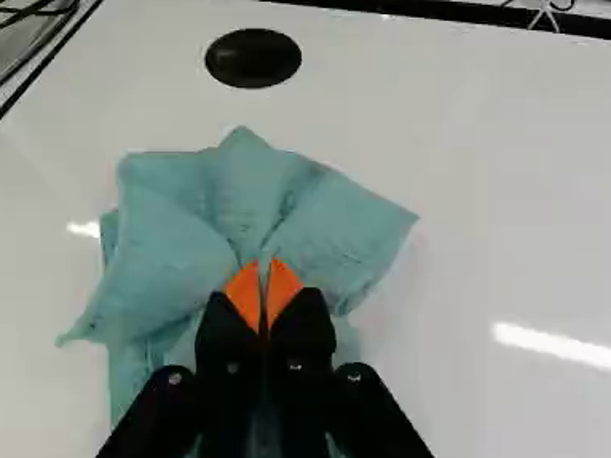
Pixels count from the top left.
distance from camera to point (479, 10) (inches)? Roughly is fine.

around 15 in

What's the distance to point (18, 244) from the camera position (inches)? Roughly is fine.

around 9 in

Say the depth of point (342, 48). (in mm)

around 348 mm

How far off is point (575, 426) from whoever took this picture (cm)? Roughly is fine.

around 20 cm

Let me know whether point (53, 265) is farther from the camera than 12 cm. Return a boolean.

true

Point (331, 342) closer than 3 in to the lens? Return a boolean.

false

